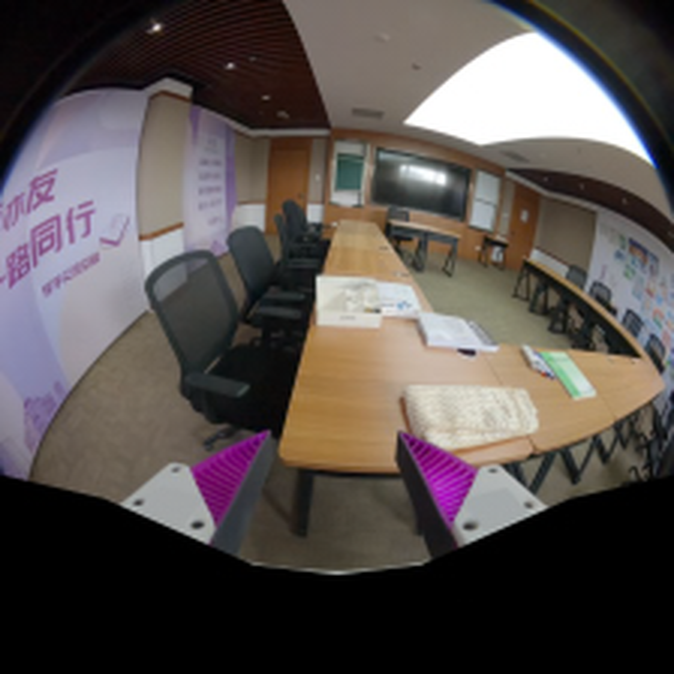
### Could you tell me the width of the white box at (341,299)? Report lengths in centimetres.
Somewhere near 21 centimetres.

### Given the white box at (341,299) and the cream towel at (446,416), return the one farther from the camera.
The more distant is the white box.

